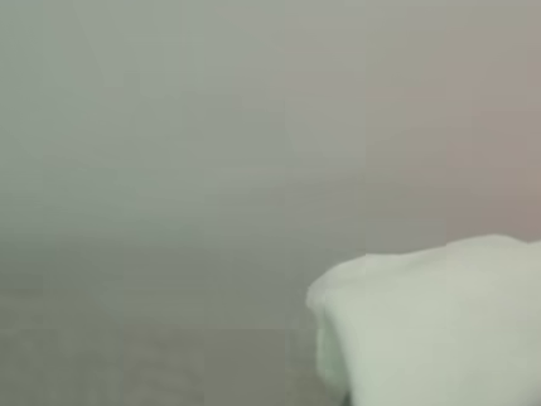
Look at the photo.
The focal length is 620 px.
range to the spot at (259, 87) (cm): 34.3
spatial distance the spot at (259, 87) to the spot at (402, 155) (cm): 8.3
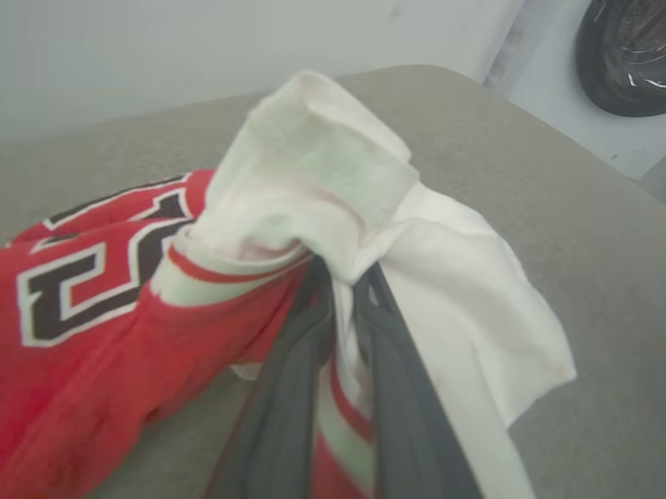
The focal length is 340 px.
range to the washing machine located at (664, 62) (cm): 67.5
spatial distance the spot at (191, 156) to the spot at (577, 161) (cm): 44.1
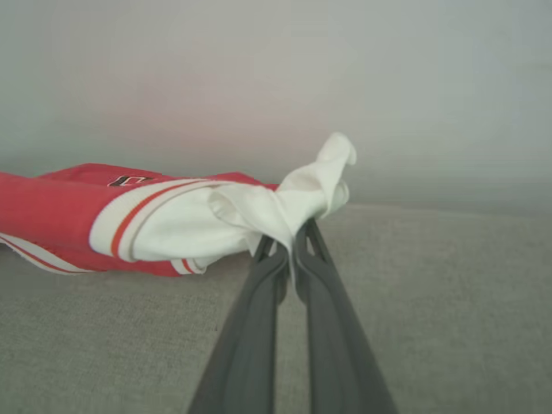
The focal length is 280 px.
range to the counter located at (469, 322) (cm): 17.6
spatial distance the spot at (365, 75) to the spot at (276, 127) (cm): 12.4
